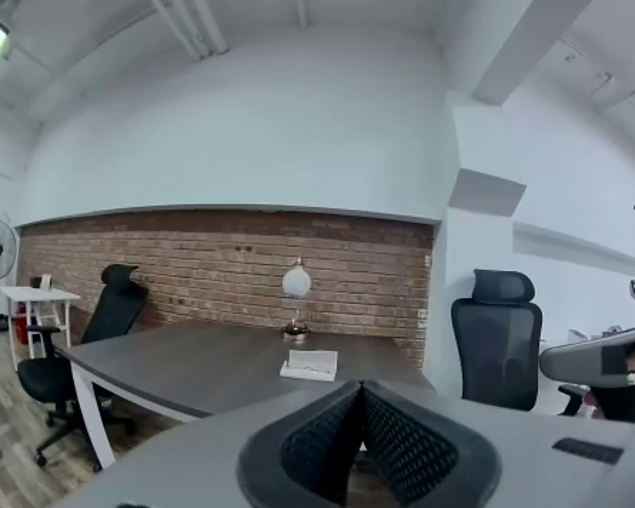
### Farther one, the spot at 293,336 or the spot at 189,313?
The spot at 189,313 sits farther back.

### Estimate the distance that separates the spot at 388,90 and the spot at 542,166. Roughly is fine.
About 1174 mm apart.

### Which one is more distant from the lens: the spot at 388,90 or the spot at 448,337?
Looks like the spot at 388,90.

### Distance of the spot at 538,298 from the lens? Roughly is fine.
933 mm from the camera.

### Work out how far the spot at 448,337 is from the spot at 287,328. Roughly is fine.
About 810 mm.

